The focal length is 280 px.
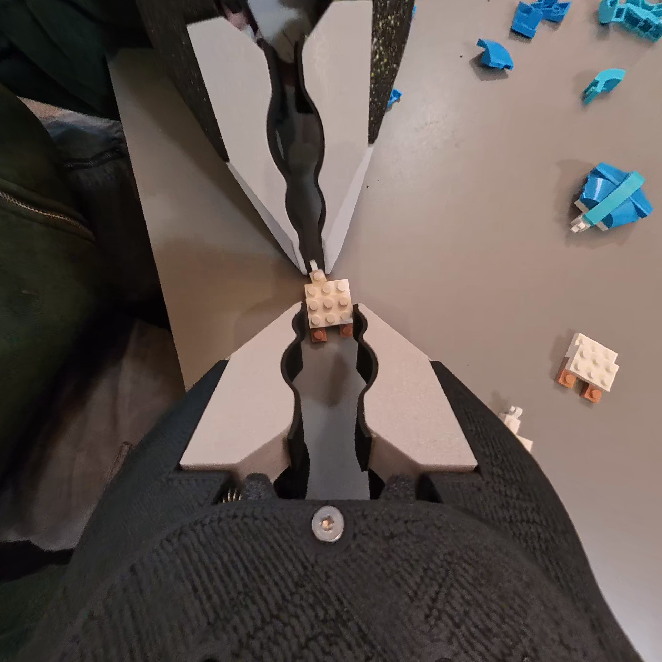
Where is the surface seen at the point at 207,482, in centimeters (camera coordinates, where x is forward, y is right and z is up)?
(6.0, -2.7, -3.3)

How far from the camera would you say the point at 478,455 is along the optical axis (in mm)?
65

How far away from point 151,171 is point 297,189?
8.9 cm

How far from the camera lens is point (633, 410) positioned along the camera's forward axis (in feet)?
0.52

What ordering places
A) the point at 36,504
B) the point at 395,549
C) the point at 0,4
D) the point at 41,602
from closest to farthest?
the point at 395,549
the point at 41,602
the point at 0,4
the point at 36,504

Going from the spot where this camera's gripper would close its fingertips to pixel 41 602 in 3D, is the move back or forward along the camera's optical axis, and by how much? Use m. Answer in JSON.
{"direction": "back", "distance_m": 0.037}

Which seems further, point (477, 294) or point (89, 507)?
point (89, 507)

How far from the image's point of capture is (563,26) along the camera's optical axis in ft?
0.63

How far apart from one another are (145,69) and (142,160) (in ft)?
0.21

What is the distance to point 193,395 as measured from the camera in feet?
0.27

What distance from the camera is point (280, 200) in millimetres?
126

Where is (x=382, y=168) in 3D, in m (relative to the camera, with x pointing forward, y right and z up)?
(0.174, 0.033, 0.102)

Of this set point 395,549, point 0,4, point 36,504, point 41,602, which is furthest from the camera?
point 36,504

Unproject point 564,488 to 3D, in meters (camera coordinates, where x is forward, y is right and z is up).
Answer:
(0.150, 0.127, -0.085)

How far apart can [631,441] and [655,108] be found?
21.8 cm

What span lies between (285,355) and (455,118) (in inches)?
7.64

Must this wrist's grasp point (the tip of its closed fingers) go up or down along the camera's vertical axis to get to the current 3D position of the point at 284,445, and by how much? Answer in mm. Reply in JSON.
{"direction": "down", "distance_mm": 43}

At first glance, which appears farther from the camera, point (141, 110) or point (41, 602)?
point (141, 110)

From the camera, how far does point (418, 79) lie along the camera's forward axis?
18.4 cm

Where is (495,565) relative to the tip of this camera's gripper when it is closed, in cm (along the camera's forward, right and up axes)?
(-10.8, 2.7, -5.1)

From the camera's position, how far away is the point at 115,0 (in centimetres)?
14.7

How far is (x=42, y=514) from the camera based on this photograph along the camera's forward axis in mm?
212

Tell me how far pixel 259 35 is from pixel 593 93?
0.21 metres

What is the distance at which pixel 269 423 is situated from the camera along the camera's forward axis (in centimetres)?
7.3

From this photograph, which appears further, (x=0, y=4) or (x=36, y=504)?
(x=36, y=504)

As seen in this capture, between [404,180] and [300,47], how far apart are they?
95 mm

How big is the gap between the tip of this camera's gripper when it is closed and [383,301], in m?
0.03
